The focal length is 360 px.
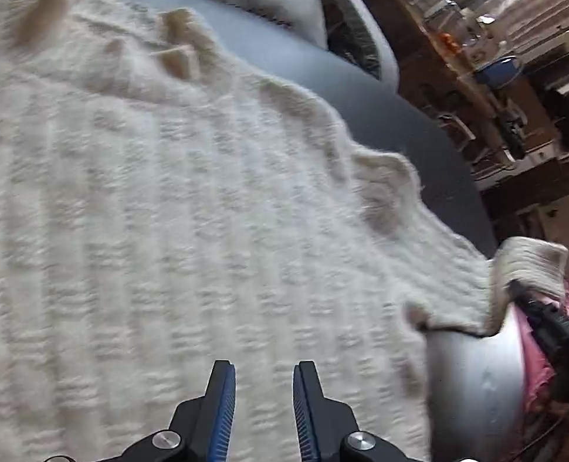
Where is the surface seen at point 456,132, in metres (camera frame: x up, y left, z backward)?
(0.379, -0.639, -1.204)

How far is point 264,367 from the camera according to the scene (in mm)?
172

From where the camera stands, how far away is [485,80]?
144.5 cm

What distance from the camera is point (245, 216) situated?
0.673 feet

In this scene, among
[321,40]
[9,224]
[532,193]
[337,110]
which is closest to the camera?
[9,224]

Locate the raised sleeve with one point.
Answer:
(531,265)

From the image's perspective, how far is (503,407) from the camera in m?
0.391

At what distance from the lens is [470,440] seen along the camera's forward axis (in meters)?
0.304

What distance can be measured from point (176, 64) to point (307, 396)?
213 mm

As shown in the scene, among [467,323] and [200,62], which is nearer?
[200,62]

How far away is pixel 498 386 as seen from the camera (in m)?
0.395

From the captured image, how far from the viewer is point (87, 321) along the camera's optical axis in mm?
128

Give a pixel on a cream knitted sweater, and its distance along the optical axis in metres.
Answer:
(85,230), 0.141 metres

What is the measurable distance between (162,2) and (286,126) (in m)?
0.155

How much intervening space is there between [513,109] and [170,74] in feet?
5.797

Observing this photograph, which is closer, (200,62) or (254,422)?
(254,422)

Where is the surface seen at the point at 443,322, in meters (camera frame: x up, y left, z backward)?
(-0.085, -0.157, -0.321)

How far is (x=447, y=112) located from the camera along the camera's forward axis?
111.6 cm

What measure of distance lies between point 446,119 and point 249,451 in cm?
123.8
